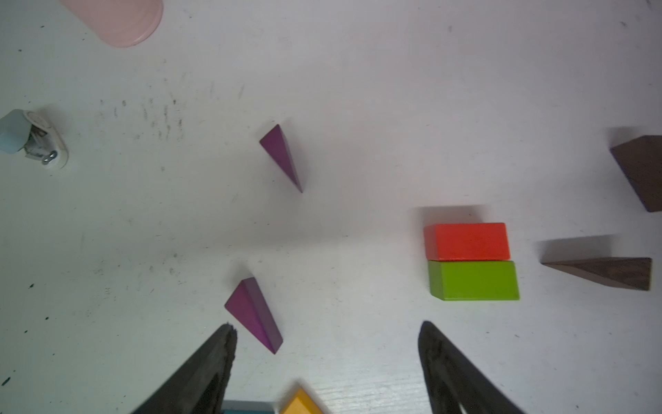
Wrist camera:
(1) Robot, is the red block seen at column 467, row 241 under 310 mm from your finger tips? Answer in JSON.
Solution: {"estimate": true}
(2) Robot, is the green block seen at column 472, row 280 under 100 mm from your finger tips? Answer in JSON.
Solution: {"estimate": false}
